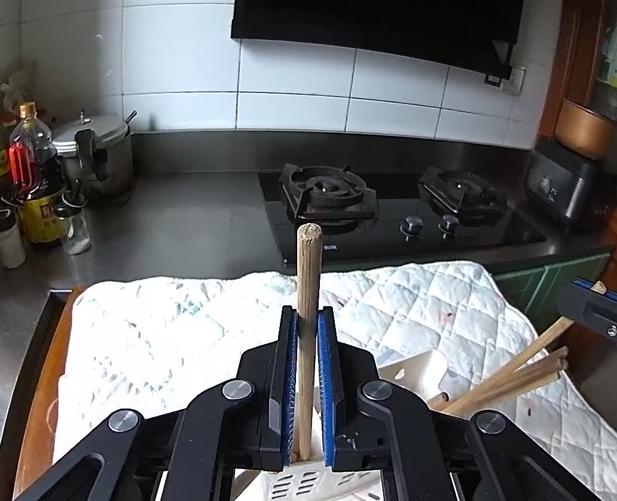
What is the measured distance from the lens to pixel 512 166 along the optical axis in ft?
4.234

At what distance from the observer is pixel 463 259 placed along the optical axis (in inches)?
30.78

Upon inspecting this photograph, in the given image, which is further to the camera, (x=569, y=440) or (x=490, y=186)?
(x=490, y=186)

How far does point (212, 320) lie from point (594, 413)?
60.7 centimetres

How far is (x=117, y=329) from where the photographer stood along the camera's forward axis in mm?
475

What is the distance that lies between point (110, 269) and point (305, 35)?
72.7 centimetres

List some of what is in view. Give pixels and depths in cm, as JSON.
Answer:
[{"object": "white holder", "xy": [298, 485], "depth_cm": 26.5}, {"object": "quilted cloth", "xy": [162, 334], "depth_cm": 48.5}, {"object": "wooden chopstick", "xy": [308, 291], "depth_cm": 11.7}]

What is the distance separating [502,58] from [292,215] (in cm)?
88.0

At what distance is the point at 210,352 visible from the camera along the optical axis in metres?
0.473

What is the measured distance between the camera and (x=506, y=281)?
822mm

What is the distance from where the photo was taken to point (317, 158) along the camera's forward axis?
1.086m

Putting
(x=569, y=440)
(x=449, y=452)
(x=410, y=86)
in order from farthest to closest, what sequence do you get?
(x=410, y=86), (x=569, y=440), (x=449, y=452)

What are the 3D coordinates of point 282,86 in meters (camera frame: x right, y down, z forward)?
(-0.074, -0.461, 0.963)

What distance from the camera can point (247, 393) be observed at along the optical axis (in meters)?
0.080

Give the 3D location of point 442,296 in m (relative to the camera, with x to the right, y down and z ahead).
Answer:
(0.236, 0.083, 0.619)

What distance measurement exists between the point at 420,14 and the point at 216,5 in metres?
0.560

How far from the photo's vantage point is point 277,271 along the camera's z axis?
2.228 ft

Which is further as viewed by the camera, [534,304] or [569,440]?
[534,304]
